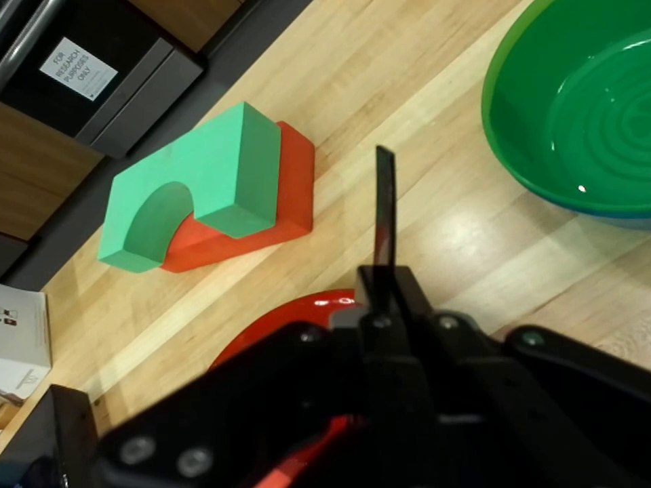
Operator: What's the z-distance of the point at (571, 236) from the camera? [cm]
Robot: Roughly 24.2 cm.
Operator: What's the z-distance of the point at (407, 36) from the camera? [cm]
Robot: Roughly 35.4 cm.
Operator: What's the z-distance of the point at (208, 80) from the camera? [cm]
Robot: Roughly 259.3 cm.
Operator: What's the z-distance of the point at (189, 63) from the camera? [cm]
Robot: Roughly 254.3 cm.
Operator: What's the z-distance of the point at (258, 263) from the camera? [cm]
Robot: Roughly 36.7 cm.
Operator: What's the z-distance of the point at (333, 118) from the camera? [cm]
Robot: Roughly 37.1 cm.
